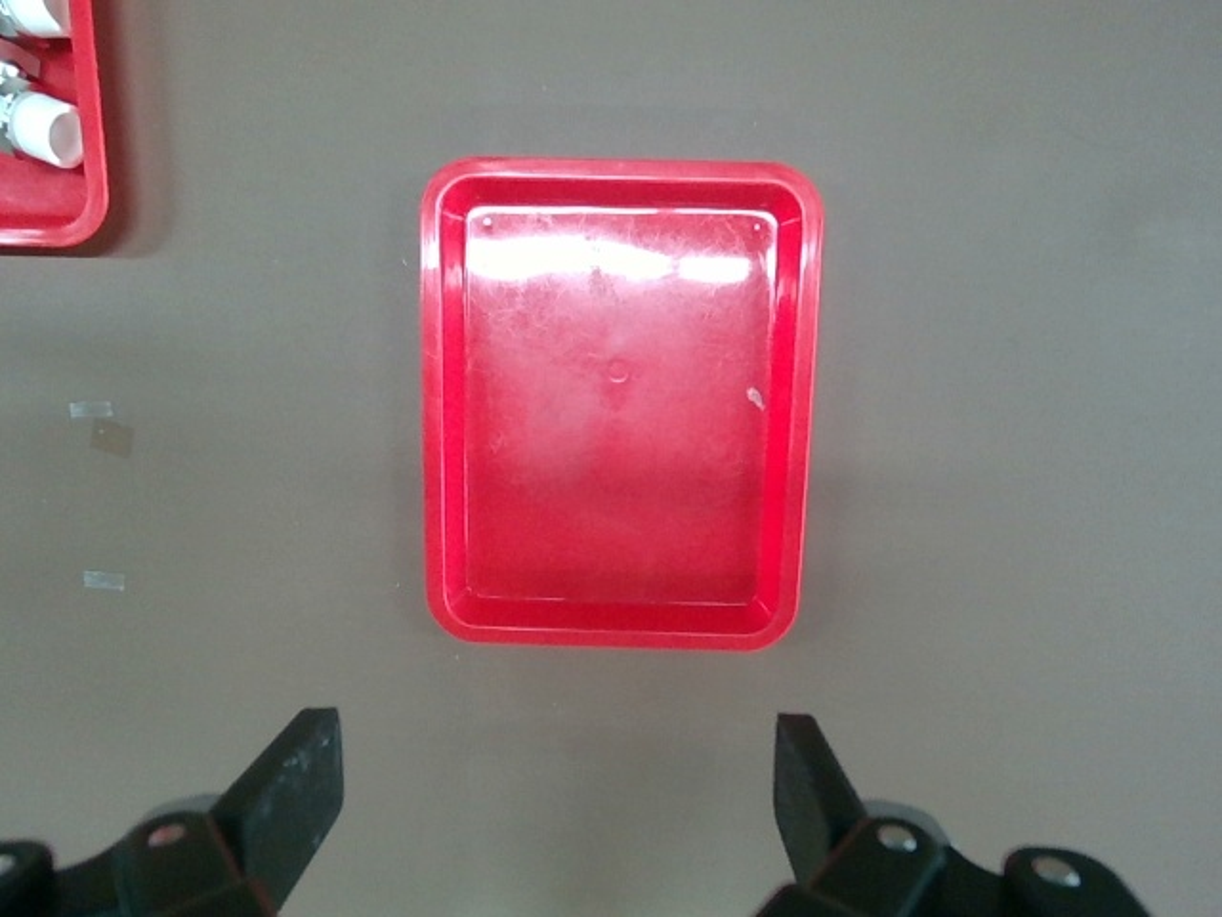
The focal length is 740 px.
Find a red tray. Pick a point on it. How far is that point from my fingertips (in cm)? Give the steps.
Where the fingertips would meet: pixel (567, 730), depth ≈ 16.4 cm
Red tray: pixel (621, 310), depth ≈ 51.9 cm
Ahead = object depth - fingertip depth = 51.9 - 16.4 = 35.5 cm
Right of the fingertips ≈ 1.5 cm
Down from the fingertips ≈ -16.6 cm
Straight-line distance = sqrt(ahead^2 + right^2 + down^2) = sqrt(35.5^2 + 1.5^2 + (-16.6)^2) = 39.2 cm
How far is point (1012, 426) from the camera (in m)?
0.53
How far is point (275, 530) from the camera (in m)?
0.55
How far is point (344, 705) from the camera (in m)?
0.57
